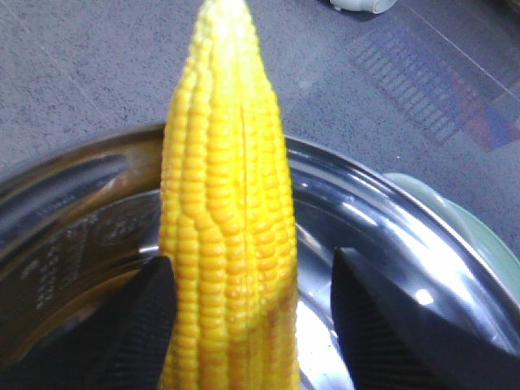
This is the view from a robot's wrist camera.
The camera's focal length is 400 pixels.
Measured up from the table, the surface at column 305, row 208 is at 11.1 cm.
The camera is 24.5 cm above the table.
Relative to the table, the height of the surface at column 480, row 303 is 13.1 cm.
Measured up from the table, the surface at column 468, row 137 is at 0.0 cm.
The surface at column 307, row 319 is 6.0 cm above the table.
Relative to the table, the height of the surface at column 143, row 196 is 11.0 cm.
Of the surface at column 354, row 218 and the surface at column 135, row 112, the surface at column 354, row 218 is higher.
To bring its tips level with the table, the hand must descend 14.3 cm.
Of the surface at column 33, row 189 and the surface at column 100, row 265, the surface at column 100, row 265 is lower.
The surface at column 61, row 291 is 8.0 cm above the table.
